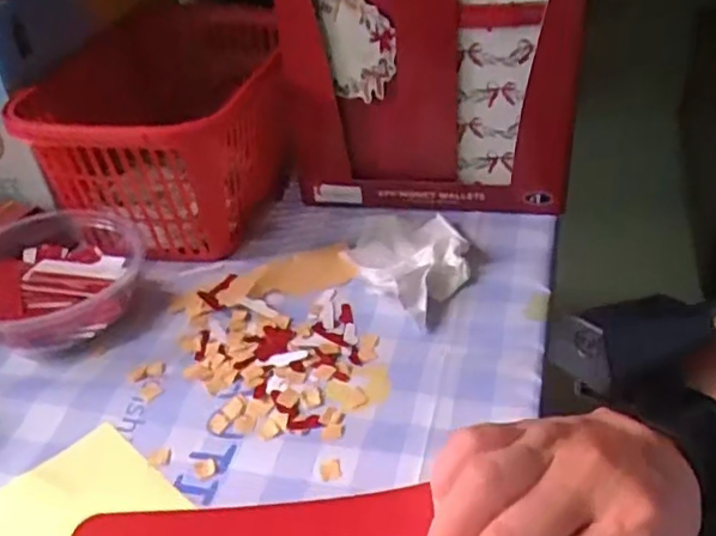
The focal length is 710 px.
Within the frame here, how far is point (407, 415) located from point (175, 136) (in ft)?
0.681

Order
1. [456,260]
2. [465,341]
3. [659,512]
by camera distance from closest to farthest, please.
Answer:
[659,512], [465,341], [456,260]

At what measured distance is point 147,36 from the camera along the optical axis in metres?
0.618

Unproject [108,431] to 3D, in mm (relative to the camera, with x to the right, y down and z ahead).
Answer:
(-130, 86, 385)

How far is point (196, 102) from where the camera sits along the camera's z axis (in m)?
0.671

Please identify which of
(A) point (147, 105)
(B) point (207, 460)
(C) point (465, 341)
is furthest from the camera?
(A) point (147, 105)

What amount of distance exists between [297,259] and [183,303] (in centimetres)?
8.0

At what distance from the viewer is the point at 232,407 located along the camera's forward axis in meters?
0.388

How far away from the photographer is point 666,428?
11.52 inches

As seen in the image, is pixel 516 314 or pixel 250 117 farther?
pixel 250 117

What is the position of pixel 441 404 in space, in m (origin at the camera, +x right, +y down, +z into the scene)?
(0.044, 0.073, 0.378)

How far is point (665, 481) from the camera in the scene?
26.1 cm

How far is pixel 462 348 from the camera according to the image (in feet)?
1.353

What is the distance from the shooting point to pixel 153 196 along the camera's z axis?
464mm

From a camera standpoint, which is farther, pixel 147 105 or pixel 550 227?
pixel 147 105

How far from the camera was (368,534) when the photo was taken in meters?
0.293

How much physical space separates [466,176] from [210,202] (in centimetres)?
18.2

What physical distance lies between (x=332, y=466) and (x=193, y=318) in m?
0.148

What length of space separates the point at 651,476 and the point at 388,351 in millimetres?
185

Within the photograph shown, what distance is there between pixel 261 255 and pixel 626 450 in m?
0.306

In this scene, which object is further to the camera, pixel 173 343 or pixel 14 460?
pixel 173 343

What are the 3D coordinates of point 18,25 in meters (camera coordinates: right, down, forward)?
(-0.225, -0.161, 0.492)

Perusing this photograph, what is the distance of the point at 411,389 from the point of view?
390mm
